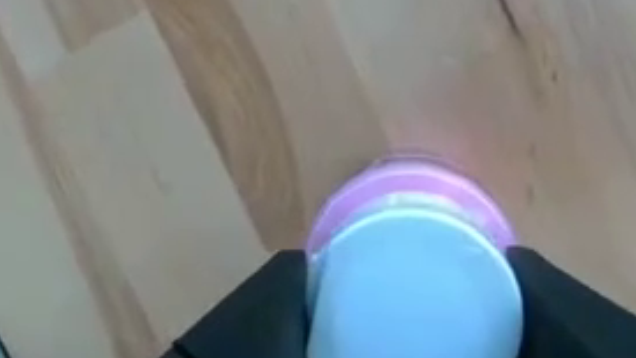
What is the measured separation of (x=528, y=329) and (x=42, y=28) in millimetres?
166

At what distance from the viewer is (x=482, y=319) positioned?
0.09m

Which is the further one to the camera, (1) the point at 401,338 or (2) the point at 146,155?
(2) the point at 146,155

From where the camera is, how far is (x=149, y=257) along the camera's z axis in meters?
0.21

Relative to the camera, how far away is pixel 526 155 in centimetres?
17.7

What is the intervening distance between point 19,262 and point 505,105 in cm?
14.9

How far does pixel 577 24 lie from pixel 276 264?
0.340 feet

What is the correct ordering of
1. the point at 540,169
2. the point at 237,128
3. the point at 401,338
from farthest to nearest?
the point at 237,128 > the point at 540,169 > the point at 401,338

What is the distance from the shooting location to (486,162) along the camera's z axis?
0.590 ft

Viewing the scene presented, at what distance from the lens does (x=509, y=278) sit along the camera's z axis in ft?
0.30

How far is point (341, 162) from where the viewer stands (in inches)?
7.51

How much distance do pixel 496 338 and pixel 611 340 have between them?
0.02 m

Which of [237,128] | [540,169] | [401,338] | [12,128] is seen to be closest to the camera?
[401,338]

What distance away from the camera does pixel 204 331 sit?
0.259 feet

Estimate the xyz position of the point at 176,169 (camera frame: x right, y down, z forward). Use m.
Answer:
(-0.038, -0.003, 0.205)

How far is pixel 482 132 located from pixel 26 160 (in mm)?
129

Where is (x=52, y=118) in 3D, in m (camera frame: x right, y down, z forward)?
(-0.074, -0.017, 0.212)

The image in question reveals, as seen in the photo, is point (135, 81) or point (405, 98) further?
point (135, 81)

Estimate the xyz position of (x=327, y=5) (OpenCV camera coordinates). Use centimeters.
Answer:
(0.2, -4.2, 18.2)

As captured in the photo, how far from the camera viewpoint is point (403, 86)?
18.1 centimetres

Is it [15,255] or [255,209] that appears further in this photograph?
[15,255]

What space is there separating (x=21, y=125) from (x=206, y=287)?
0.07 metres

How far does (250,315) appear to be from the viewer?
82mm
